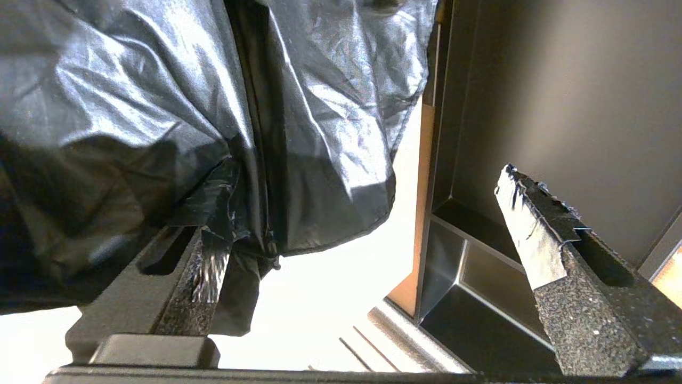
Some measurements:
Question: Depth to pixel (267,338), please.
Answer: Roughly 29.8 cm

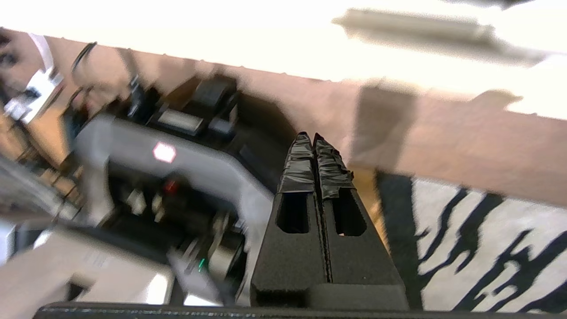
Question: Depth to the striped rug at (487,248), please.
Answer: Roughly 70.7 cm

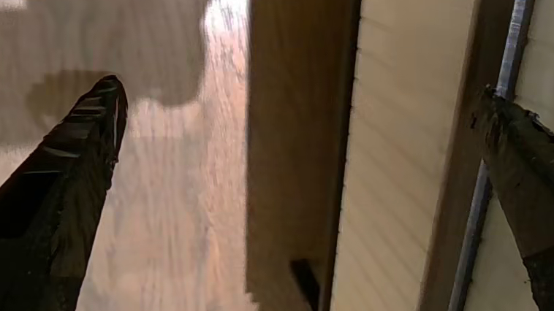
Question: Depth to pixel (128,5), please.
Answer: Roughly 37.3 cm

